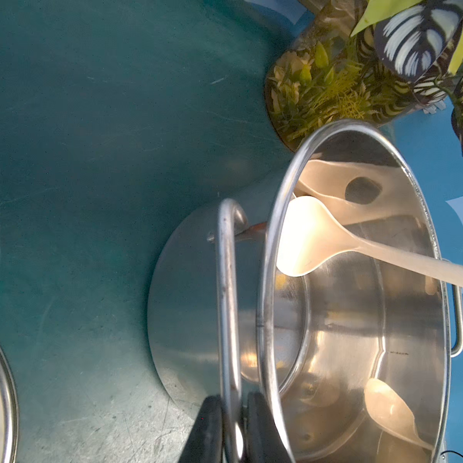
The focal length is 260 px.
If the gripper were to line up with the pot seen at [351, 320], would it shift left or right?
Looks like right.
